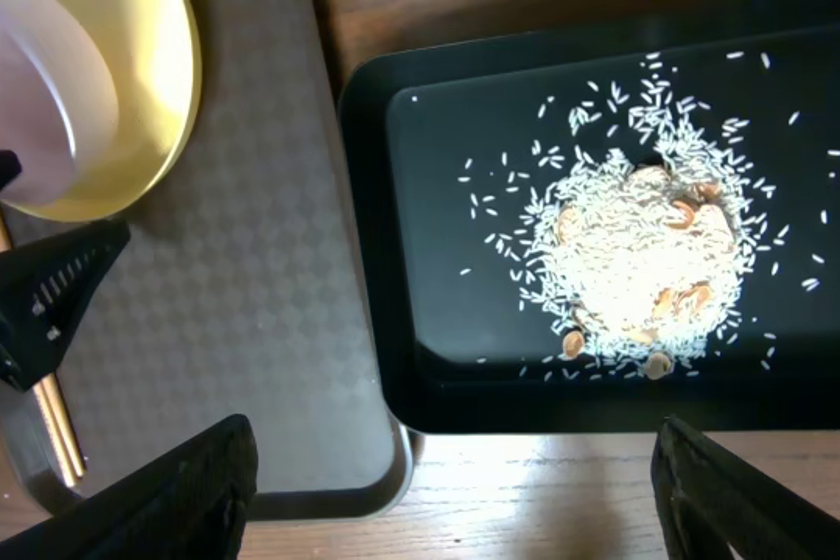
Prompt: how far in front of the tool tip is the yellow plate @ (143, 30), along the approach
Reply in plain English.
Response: Along the tool axis, the yellow plate sits beyond the tool tip by 0.232 m.

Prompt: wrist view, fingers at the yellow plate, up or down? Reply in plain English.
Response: To aim directly at the yellow plate, the end effector must shift, in its own camera frame, up.

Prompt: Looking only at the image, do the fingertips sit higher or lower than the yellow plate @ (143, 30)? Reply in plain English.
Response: The fingertips are lower in the image.

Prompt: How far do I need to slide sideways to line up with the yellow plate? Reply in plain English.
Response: The horizontal offset in the image from the tool tip to the yellow plate is 0.168 m left.

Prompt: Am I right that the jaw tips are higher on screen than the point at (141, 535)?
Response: Yes.

